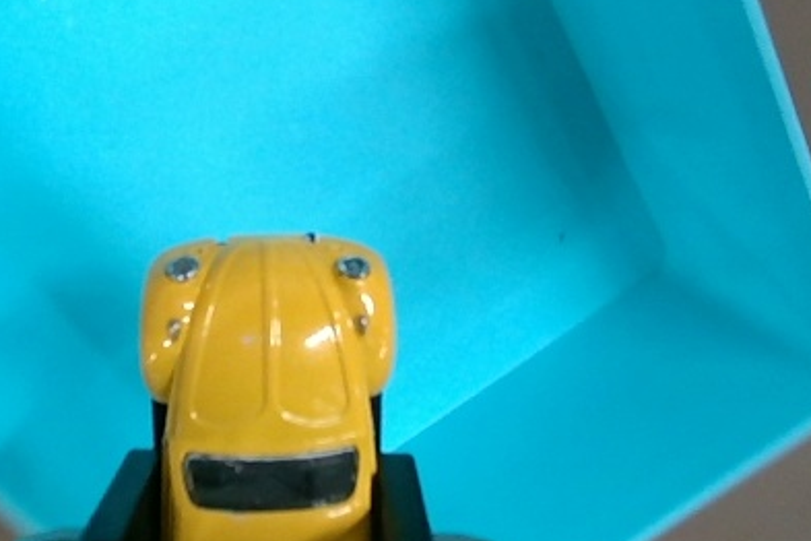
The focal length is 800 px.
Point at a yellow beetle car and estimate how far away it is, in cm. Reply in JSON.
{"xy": [269, 329], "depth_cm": 13.6}
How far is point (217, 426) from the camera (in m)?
0.13
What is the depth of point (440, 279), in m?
0.34
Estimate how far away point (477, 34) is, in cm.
30.4
